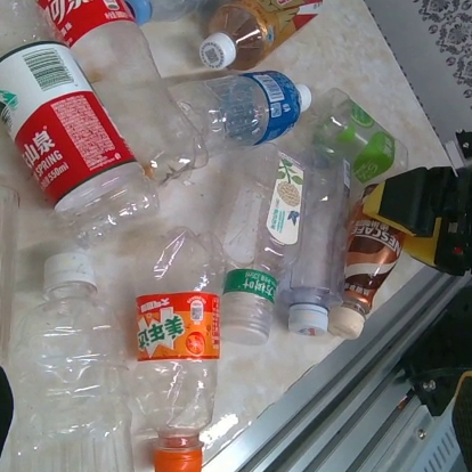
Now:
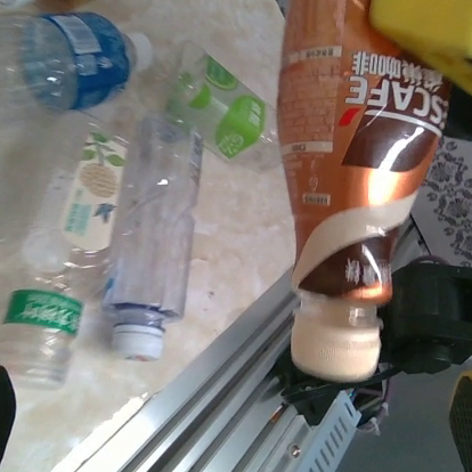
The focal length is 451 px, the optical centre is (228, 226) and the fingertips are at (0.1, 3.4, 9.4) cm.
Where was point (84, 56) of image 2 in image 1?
[275, 103]
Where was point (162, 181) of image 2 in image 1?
[325, 198]
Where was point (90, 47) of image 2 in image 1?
[278, 96]
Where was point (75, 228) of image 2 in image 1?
[277, 227]
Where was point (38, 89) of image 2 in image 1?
[245, 127]
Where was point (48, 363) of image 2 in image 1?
[261, 320]
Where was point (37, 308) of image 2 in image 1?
[252, 281]
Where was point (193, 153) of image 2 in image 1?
[346, 176]
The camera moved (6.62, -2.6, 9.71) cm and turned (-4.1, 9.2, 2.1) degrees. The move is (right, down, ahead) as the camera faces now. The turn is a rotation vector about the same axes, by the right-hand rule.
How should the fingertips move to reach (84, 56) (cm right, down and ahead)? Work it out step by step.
In image 1: (275, 103)
Lens distortion: small
With the camera's turn undone = (275, 103) rotated by (4.1, -9.2, -2.1) degrees = (197, 68)
Parallax in x = 197 − 84 = 113 px
Pixels from centre = 197 − 228 = -31 px
Depth = (focal length × move right − pixels from centre × move ahead) / parallax = (451 × 6.62 − (-31) × 9.71) / 113 = (2985.62 − (-301.01)) / 113 = 3286.63 / 113 = 29.1 cm
Right of the camera ≈ -9.4 cm
Down from the camera ≈ -11.1 cm
Offset = (right, down, depth) − fingertips = (-9.4, -11.1, 29.1) − (0.1, 3.4, 9.4) = (-9.5, -14.5, 19.7) cm
Would the fingertips close on that exact spot? no
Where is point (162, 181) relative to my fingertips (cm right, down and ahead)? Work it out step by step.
In image 1: (325, 198)
Lens distortion: small
With the camera's turn undone = (325, 198) rotated by (4.1, -9.2, -2.1) degrees = (250, 164)
Parallax in x = 250 − 162 = 88 px
Pixels from centre = 250 − 228 = 22 px
Depth = (focal length × move right − pixels from centre × move ahead) / parallax = (451 × 6.62 − 22 × 9.71) / 88 = (2985.62 − 213.62) / 88 = 2772 / 88 = 31.5 cm
Right of the camera = (x − centre x) × depth / focal length = (162 − 228) × 31.5 / 451 = -4.6 cm
Down from the camera = (y − centre y) × depth / focal length = (181 − 226) × 31.5 / 451 = -3.1 cm
Offset = (right, down, depth) − fingertips = (-4.6, -3.1, 31.5) − (0.1, 3.4, 9.4) = (-4.7, -6.5, 22.1) cm
Would the fingertips close on that exact spot? no
